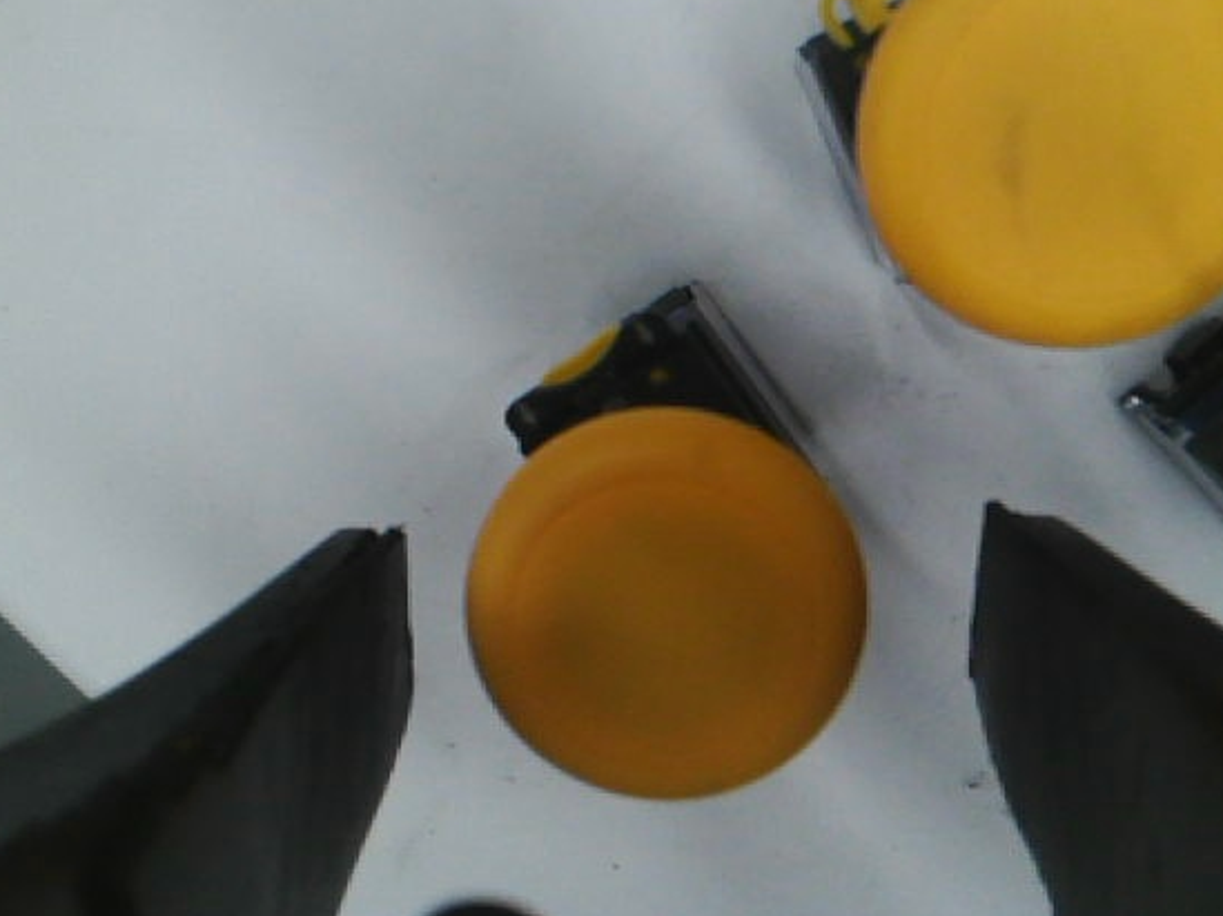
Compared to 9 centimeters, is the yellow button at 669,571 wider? nope
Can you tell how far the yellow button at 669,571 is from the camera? approx. 102 millimeters
